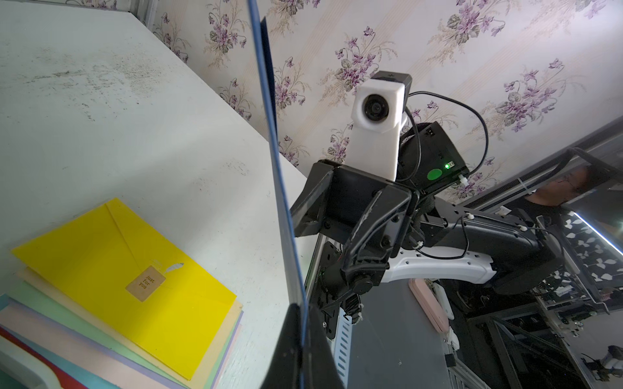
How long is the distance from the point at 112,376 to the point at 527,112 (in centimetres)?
85.0

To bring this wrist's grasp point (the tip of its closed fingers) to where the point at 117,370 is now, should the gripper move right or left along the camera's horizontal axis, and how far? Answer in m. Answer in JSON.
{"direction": "left", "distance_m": 0.203}

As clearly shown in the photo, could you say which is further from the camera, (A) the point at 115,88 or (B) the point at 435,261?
(A) the point at 115,88

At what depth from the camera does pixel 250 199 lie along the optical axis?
479mm

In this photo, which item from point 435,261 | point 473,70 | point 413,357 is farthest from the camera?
point 413,357

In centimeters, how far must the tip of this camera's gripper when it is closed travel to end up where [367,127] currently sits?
15.2

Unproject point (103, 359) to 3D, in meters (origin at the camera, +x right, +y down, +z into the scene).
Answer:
(-0.215, 0.166, 0.230)

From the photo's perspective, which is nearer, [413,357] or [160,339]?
[160,339]

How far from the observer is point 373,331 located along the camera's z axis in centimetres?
50.9

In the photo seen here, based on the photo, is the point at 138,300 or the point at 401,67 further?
the point at 401,67

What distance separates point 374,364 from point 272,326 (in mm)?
258

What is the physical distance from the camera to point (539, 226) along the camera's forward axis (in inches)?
14.01

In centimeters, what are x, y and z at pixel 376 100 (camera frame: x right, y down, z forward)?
(5.7, -7.1, 18.1)

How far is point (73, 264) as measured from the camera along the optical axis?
0.250m

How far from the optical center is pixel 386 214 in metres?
0.171

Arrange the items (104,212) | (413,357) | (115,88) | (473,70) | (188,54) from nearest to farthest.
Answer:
(104,212)
(115,88)
(473,70)
(413,357)
(188,54)

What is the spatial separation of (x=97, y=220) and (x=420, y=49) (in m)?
0.677

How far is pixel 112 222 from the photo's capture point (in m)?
0.294

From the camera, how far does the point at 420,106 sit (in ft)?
1.851

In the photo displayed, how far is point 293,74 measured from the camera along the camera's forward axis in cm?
60.7

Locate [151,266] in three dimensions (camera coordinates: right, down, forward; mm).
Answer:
(-214, 96, 297)

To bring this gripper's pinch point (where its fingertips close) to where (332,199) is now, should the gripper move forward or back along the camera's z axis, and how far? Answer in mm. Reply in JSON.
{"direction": "forward", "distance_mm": 123}

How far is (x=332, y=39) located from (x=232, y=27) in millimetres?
275

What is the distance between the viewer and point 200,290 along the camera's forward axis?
320 millimetres

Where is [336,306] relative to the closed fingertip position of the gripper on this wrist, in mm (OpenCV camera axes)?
(59, 177, 365)

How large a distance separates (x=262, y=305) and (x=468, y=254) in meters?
0.348

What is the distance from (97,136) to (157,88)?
190mm
